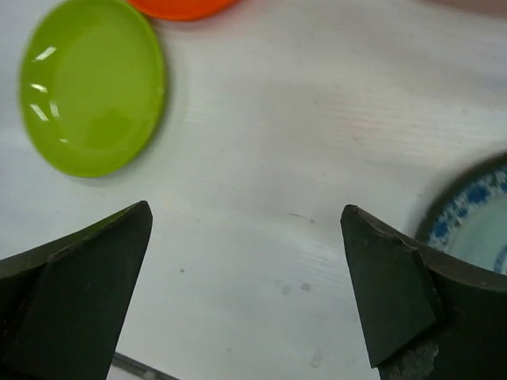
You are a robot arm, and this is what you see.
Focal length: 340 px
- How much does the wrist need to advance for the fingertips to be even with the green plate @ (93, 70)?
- 171mm
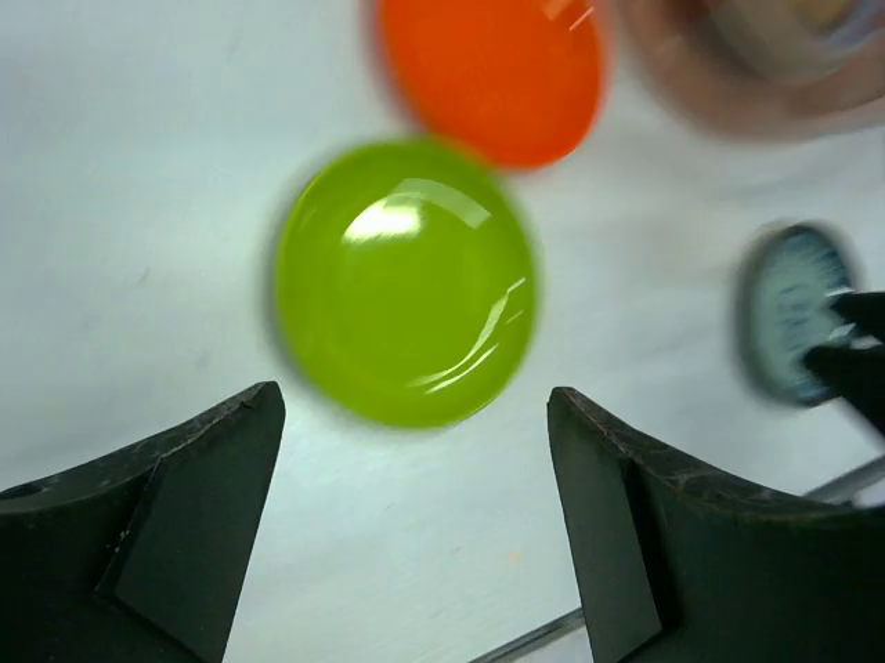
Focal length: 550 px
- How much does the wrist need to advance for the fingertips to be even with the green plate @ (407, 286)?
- 115mm
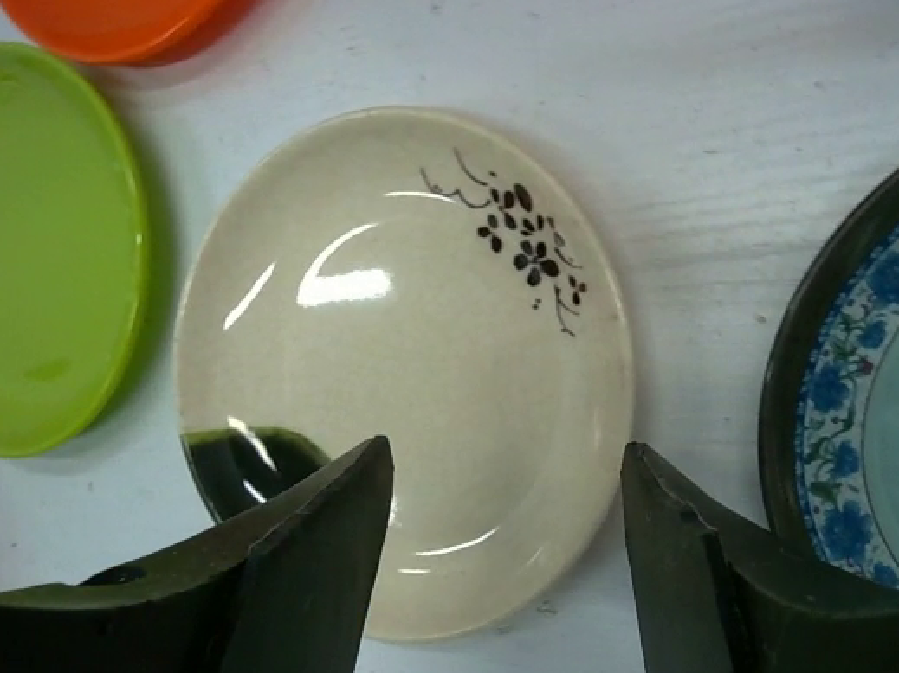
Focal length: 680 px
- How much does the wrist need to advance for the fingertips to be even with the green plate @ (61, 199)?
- 129mm
